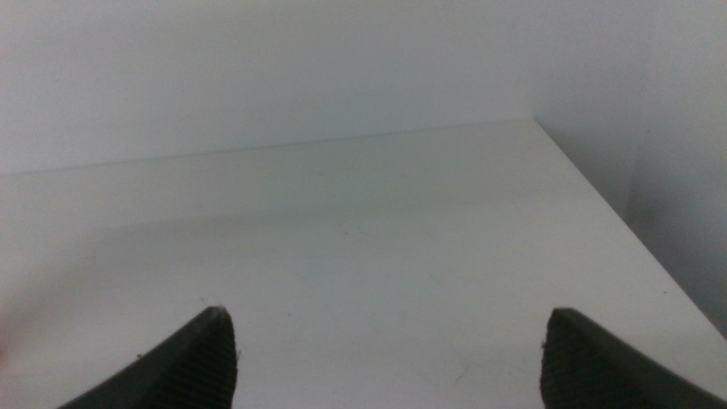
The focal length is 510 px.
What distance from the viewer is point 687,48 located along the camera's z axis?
0.531m

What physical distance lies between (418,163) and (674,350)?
0.321 meters

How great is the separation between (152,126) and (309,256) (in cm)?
33.0

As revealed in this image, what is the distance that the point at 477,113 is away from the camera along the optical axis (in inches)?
25.11

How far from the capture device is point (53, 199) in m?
0.589

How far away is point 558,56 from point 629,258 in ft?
1.021

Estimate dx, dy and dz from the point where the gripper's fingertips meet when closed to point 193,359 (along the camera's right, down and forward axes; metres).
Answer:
(-0.037, -0.005, -0.026)

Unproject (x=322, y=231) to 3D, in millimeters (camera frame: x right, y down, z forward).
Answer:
(-31, 22, 466)

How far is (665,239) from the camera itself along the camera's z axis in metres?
0.614

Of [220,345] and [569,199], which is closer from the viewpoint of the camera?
[220,345]

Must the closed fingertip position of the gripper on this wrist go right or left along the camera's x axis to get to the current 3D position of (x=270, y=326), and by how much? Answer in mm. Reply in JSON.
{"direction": "left", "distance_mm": 67}

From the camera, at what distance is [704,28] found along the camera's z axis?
1.641 ft

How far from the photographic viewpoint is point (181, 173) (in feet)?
2.024

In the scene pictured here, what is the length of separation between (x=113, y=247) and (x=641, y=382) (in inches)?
19.06

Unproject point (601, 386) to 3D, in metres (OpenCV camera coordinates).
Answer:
(0.044, 0.032, 0.092)

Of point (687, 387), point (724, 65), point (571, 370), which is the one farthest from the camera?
point (724, 65)

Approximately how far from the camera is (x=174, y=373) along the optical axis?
0.282 ft

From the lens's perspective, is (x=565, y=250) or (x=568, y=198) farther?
(x=568, y=198)

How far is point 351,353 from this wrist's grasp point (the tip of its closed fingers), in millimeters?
221

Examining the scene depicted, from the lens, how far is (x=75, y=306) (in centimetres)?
40.9

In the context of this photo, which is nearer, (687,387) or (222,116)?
(687,387)

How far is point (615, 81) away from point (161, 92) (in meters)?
0.545

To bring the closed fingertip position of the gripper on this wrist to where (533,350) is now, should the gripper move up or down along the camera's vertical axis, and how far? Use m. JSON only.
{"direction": "down", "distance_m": 0.056}

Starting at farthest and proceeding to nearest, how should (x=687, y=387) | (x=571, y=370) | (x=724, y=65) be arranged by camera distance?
(x=724, y=65) → (x=571, y=370) → (x=687, y=387)

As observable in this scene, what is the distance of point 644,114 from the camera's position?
2.067 feet

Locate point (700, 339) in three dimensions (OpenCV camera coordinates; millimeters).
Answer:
(207, 79, 308)

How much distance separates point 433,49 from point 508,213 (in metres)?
0.240
